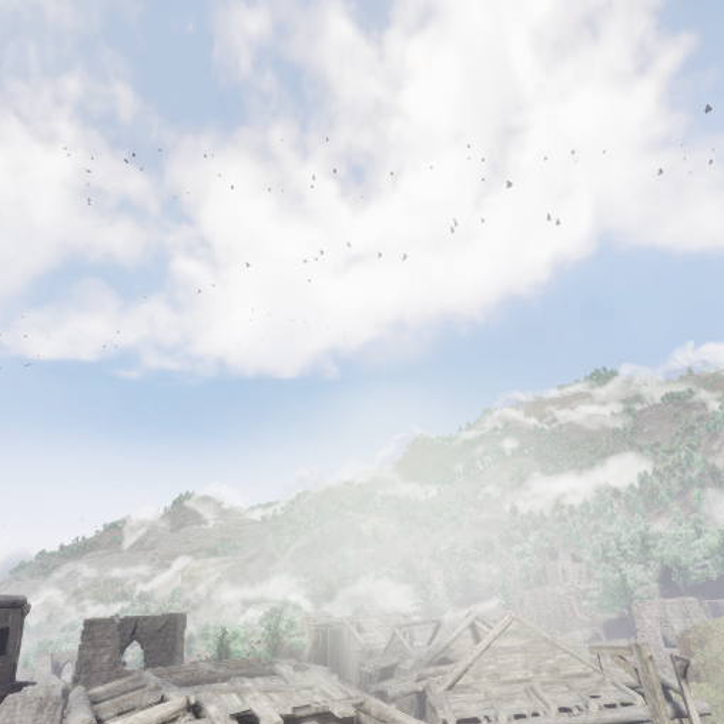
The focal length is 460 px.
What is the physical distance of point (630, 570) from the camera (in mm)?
59625

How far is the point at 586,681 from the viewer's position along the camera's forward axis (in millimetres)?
21121

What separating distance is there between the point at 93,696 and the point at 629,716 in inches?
840

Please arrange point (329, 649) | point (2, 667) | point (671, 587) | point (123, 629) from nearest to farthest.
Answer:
point (2, 667) → point (123, 629) → point (329, 649) → point (671, 587)

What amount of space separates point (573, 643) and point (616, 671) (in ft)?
150

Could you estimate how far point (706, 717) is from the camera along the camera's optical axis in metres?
23.0

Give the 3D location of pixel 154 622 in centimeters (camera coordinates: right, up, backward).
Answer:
(-1503, -1935, -3368)

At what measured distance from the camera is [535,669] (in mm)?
21575

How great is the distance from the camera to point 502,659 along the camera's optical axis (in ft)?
71.6

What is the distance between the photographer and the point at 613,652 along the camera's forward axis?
10558 millimetres

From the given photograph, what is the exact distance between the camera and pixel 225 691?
1261cm

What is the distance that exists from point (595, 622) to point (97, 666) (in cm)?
6989

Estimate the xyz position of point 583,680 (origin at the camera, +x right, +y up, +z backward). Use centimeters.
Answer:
(1096, -1579, -2119)

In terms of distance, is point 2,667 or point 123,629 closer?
point 2,667

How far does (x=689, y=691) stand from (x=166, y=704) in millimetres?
19628

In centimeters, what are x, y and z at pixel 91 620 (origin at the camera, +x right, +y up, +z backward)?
(-1623, -1591, -2807)

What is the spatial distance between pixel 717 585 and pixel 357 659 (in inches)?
2508

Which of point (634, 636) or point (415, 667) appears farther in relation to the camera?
point (634, 636)

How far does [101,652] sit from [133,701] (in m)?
19.5

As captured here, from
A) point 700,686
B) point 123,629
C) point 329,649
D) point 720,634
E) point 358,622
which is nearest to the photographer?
point 700,686

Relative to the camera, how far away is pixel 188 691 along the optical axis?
12527 millimetres

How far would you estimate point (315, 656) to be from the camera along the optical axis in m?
53.4

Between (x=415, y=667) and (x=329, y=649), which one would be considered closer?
(x=415, y=667)
